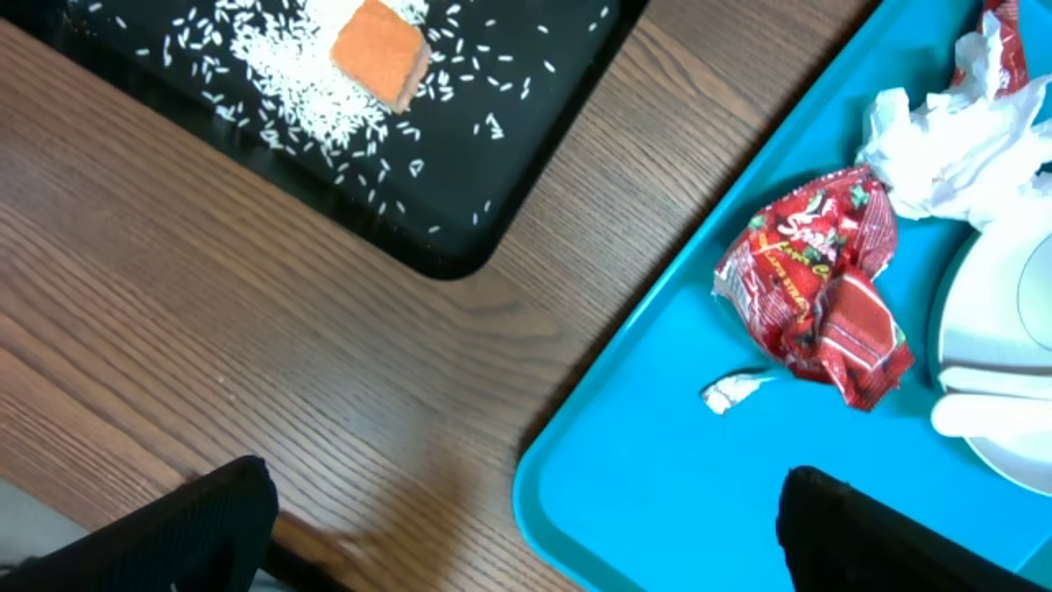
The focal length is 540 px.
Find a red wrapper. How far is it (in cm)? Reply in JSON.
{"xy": [806, 260], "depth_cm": 27.5}
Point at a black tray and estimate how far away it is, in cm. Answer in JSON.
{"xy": [466, 196], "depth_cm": 28.7}
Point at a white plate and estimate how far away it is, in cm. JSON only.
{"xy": [983, 337], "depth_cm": 29.3}
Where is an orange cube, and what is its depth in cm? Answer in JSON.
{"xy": [382, 51], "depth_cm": 25.5}
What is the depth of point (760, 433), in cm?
30.6
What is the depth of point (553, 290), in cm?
29.7
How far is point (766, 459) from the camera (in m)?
0.308
